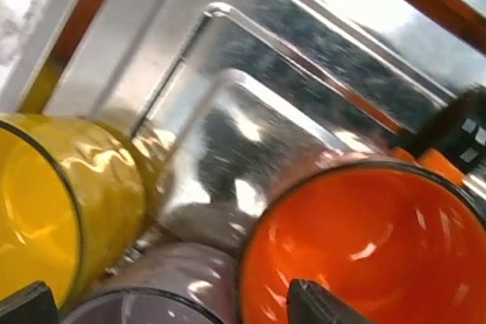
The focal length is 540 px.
How far are the pincers' tips from the steel tray at 369,43?

around 16.0 cm

